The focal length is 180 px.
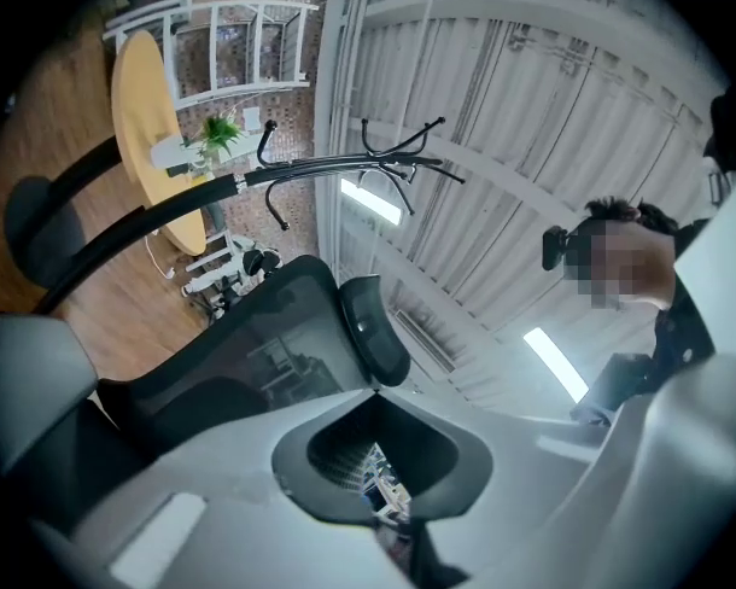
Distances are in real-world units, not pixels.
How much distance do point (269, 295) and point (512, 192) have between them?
1691mm

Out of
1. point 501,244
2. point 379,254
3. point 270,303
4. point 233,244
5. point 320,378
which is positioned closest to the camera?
point 270,303

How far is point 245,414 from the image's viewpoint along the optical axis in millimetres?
247

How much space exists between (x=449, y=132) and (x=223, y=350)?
2259 millimetres

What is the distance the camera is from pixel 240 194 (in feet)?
6.67

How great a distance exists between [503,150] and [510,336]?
6.392 ft

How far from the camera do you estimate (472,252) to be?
1.82 meters

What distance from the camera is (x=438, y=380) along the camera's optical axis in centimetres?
277.3

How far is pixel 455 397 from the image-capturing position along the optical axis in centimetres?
294.2

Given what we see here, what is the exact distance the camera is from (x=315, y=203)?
2891 millimetres

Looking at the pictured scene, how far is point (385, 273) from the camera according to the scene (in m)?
3.06

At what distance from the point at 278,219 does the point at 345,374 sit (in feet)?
1.31

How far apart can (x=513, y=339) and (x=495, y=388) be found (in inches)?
38.66

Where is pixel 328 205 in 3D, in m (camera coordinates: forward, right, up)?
(2.879, -0.666, 1.504)

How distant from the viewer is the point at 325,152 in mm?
2302

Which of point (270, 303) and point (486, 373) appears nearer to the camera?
point (270, 303)

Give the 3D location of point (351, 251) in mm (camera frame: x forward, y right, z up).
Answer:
(3379, -307, 809)

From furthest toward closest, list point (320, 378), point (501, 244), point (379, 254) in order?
point (379, 254) → point (501, 244) → point (320, 378)

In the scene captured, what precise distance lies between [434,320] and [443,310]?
42.9 centimetres

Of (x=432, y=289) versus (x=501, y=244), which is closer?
(x=501, y=244)

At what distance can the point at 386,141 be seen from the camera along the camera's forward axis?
1767mm

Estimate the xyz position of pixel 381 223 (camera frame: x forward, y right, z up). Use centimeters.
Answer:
(274.3, 21.6, 110.8)

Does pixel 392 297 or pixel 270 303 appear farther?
pixel 392 297
